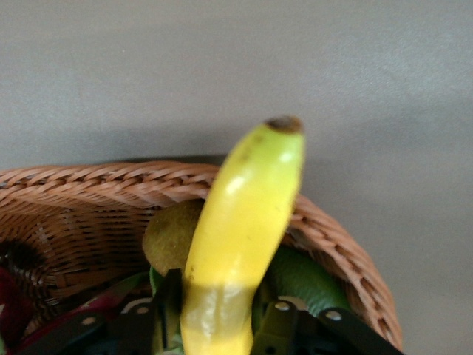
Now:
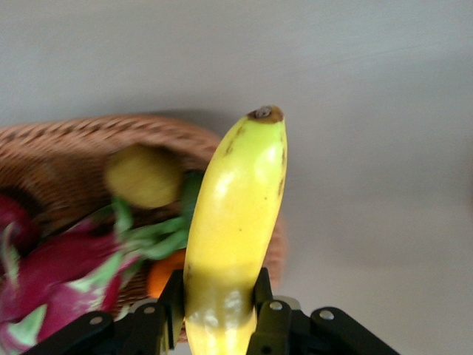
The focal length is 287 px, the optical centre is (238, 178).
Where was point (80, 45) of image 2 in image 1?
[126, 70]
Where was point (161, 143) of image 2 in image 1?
hidden
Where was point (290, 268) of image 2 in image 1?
out of view
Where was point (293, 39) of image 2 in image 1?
[409, 71]
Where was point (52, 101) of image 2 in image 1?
[83, 137]
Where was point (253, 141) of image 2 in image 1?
moved
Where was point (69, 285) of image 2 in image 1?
out of view
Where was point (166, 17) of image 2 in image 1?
[239, 38]
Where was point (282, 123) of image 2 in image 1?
moved
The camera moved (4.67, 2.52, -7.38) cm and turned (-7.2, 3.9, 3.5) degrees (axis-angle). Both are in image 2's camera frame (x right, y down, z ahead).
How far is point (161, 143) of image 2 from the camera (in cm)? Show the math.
Match in image 1: hidden, so can't triangulate
Depth ≈ 24.2 cm
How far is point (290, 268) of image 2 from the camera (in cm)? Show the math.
Match in image 1: out of view, so can't triangulate
Depth ≈ 35.0 cm
